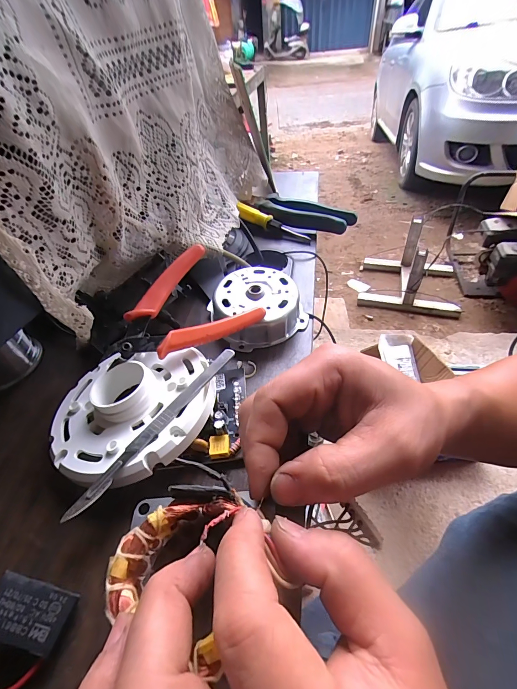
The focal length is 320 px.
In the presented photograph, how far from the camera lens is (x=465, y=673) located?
20.6 cm

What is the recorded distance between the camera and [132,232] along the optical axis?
0.28 meters

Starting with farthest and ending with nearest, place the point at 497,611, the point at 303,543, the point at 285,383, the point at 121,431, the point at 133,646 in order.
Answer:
1. the point at 497,611
2. the point at 121,431
3. the point at 285,383
4. the point at 303,543
5. the point at 133,646

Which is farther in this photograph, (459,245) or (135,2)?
(459,245)

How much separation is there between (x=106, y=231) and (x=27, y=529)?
0.702 feet

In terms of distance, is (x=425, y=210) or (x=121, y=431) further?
(x=425, y=210)

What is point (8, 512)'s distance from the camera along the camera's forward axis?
0.20 m

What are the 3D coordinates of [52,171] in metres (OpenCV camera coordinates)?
(-0.126, -0.105, 0.197)

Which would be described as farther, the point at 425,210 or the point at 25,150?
the point at 425,210

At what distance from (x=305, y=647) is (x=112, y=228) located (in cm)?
28.0

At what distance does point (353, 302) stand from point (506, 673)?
1537mm

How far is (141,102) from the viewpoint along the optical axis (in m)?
0.28

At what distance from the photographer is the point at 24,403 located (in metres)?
0.26

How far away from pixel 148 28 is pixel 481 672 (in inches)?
20.94

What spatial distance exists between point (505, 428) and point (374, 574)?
7.36 inches

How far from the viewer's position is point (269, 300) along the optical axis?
0.28 metres

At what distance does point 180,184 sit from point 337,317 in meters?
1.34

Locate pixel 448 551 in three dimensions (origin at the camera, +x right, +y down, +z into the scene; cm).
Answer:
(16.6, 18.1, 28.2)

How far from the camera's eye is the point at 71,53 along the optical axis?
0.648ft

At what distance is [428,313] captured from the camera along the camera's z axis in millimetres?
1518

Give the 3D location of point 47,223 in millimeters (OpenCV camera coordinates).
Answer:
(-134, -77, 206)

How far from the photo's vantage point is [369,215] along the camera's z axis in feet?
8.04

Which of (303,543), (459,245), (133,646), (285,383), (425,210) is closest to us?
(133,646)
